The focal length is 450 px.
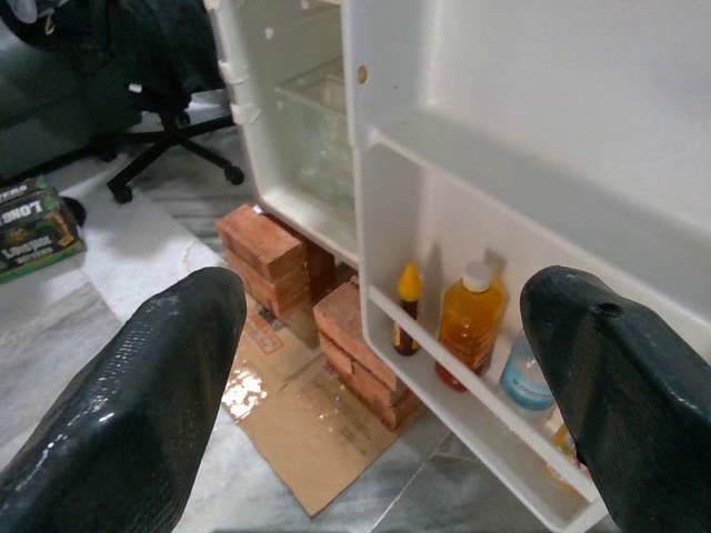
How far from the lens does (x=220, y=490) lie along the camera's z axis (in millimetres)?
793

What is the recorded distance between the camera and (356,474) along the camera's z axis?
0.797 metres

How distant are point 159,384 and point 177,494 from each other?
21 millimetres

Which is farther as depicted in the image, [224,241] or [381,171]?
[224,241]

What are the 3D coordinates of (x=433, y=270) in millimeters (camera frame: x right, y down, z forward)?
(93, 7, 568)

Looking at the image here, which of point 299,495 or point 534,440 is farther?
point 299,495

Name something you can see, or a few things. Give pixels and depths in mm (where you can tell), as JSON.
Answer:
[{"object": "orange juice bottle", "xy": [467, 334], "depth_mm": 497}, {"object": "office chair", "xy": [171, 137]}, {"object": "small yellow-capped bottle", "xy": [408, 311], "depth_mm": 561}, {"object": "clear blue-capped bottle", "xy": [523, 372]}]

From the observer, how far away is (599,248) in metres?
0.289

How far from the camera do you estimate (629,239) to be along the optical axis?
0.292m

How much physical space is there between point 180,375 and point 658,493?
0.069m

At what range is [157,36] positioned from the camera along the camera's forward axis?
104.8 cm

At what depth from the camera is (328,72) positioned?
2.988 ft

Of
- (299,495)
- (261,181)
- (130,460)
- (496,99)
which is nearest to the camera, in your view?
(130,460)

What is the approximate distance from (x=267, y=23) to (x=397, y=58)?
0.485 m

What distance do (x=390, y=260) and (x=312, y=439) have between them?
1.484 feet

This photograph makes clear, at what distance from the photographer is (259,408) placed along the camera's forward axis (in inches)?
34.87

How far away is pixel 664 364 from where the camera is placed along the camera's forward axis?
0.061 meters

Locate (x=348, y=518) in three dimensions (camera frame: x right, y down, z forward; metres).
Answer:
(-0.018, 0.425, 0.759)
